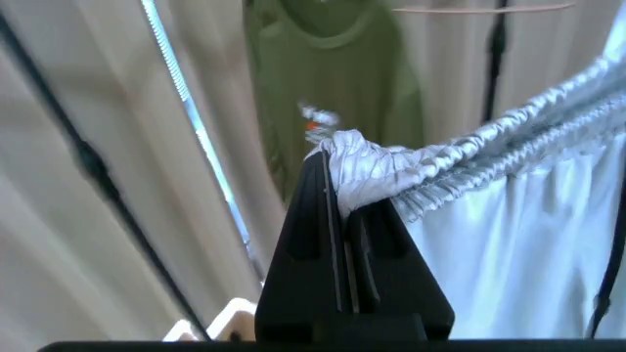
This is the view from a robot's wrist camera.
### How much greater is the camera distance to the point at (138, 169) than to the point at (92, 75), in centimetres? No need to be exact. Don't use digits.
eleven centimetres

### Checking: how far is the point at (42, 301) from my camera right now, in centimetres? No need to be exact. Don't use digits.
seventy-seven centimetres

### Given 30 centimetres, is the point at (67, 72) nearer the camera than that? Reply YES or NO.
NO

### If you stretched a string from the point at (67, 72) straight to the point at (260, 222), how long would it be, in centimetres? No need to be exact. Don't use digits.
fifty-two centimetres

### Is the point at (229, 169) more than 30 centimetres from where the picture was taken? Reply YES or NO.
YES

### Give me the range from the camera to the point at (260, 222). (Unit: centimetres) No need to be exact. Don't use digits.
eighty-five centimetres

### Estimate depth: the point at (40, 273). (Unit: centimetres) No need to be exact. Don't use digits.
seventy-two centimetres

